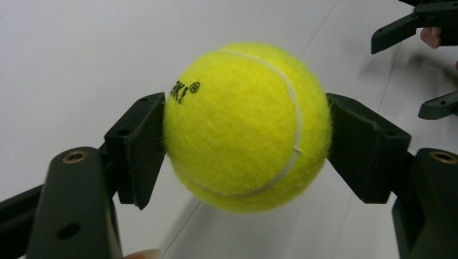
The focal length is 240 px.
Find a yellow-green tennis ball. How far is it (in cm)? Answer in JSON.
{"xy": [246, 118], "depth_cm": 6.2}
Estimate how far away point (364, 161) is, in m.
0.080
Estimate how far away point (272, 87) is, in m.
0.063
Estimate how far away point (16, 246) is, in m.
0.063
